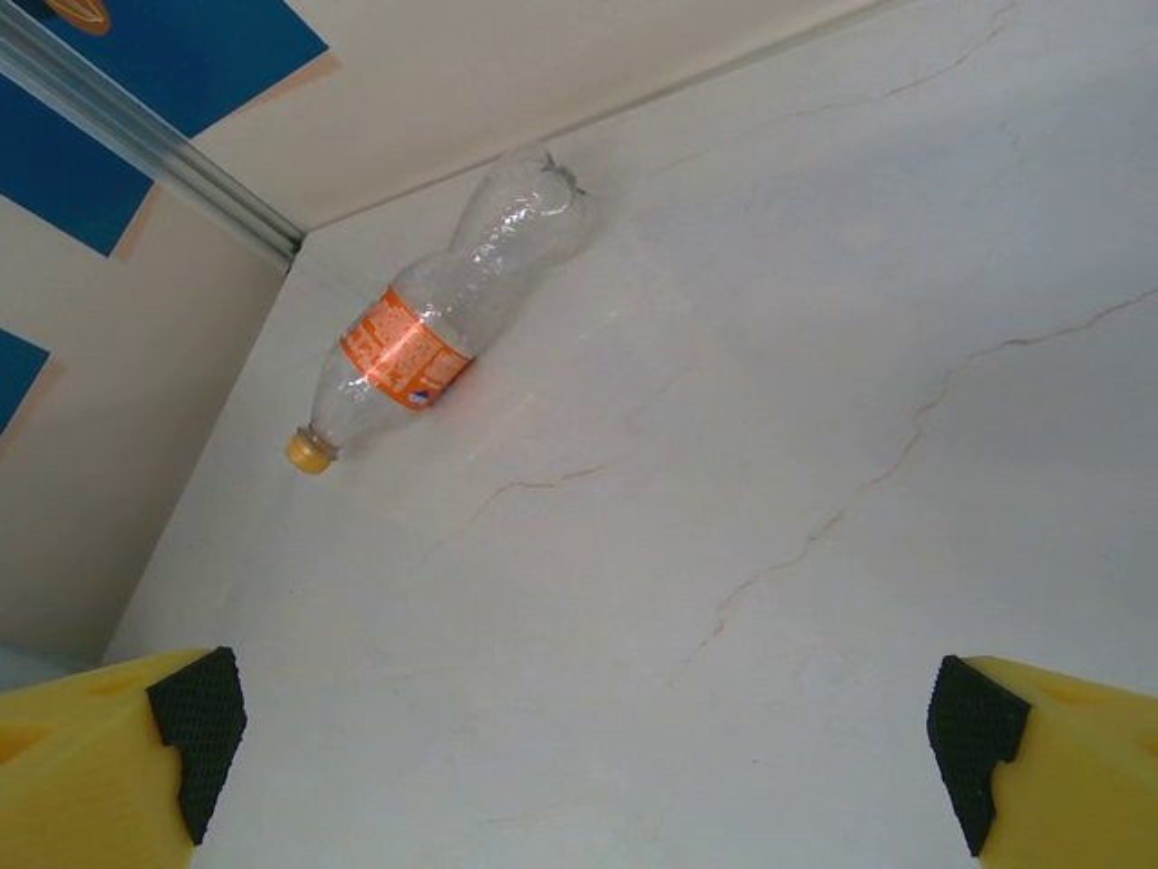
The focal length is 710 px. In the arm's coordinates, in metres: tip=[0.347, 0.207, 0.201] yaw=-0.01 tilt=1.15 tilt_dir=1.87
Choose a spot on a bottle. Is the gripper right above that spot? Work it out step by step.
Bottle: at (525, 225)
Going straight down, the gripper lands at: (914, 817)
Gap right in the image ≈ -0.139 m
Gap up in the image ≈ 0.323 m
Image right, in the arm's axes = (cos(yaw), sin(yaw)) = (cos(-0.01), sin(-0.01)) = (1.000, -0.010)
Image up, in the arm's axes = (-sin(yaw), cos(yaw)) = (0.010, 1.000)
Move = gap right · image right + gap up · image up = -0.139 · (1.000, -0.010) + 0.323 · (0.010, 1.000) = (-0.136, 0.324) m
Target = tip + move = (0.347, 0.207) + (-0.136, 0.324) = (0.211, 0.531) m
Length of the move = √((-0.136)² + 0.324²) = 0.351 m
Lined up (within 0.02 m)? 0.351 ≥ 0.02, so no
